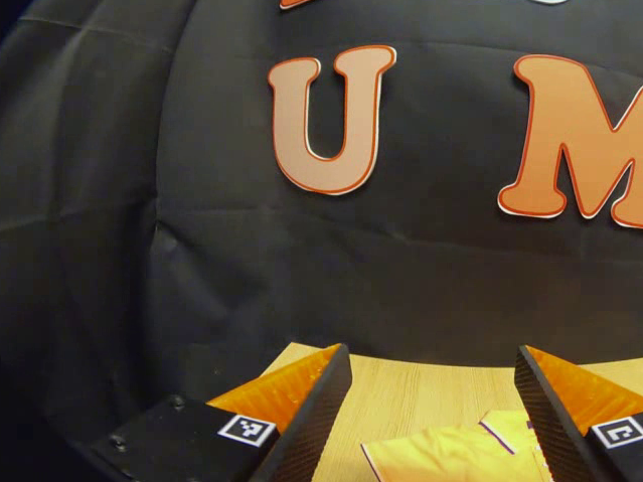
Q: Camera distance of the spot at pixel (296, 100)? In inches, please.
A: About 23.4 in.
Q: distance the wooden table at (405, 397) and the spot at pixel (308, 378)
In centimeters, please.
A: About 48.8 cm.
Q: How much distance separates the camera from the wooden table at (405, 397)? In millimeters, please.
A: About 511 mm.
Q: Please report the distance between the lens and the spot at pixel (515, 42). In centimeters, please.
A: About 37.6 cm.
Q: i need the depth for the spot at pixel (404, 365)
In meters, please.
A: About 0.620 m.
